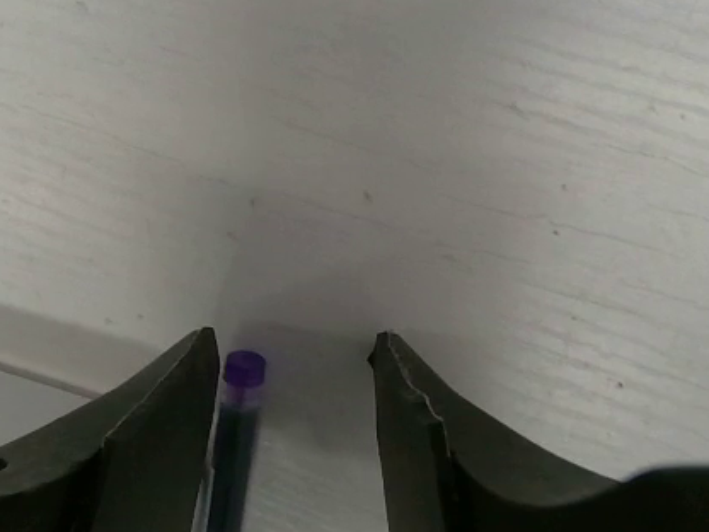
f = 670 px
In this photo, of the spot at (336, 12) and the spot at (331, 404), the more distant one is the spot at (331, 404).
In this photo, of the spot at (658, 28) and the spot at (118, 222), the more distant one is the spot at (118, 222).
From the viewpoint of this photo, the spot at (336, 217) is 5.6 in away.
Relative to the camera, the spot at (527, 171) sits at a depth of 5.3 in.
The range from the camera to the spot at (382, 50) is 5.2 in.
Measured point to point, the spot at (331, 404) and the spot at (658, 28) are 4.0 in apart.
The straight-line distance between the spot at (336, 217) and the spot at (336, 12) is 1.6 in.
